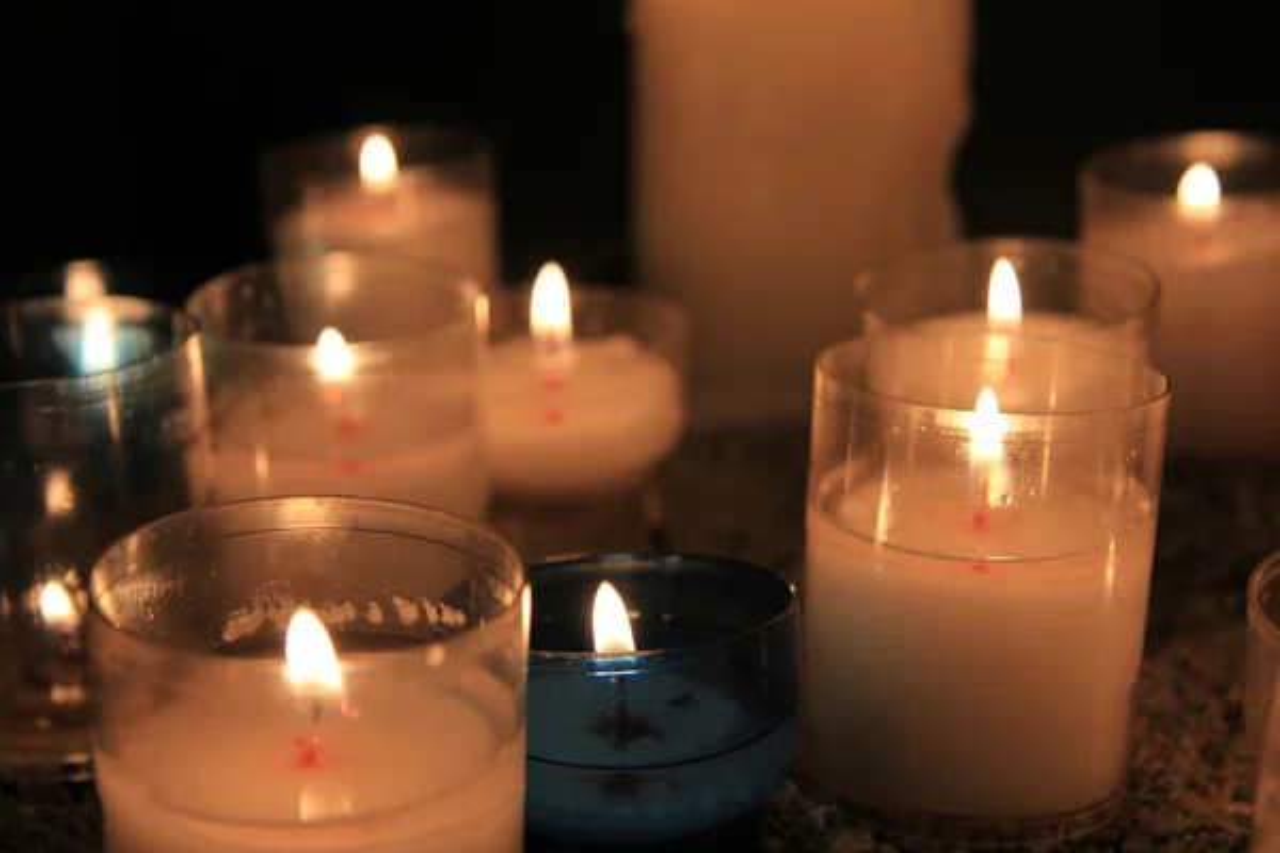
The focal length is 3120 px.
- the glass rim seen at column 316, row 500 length: 60 millimeters
- the flickering flame seen at column 310, row 657 len: 12 millimeters
- line length the glass votive holder seen at column 980, row 591 to the blue glass candle holder seen at column 658, row 700: 51 millimeters
- object width the glass votive holder seen at column 980, row 591: 51 millimeters
- the glass votive holder seen at column 980, row 591 major axis length: 76 millimeters
- the flickering flame seen at column 310, row 657 ↔ the glass rim seen at column 316, row 500 distance: 39 millimeters
- the flickering flame seen at column 310, row 657 width estimate: 7 millimeters
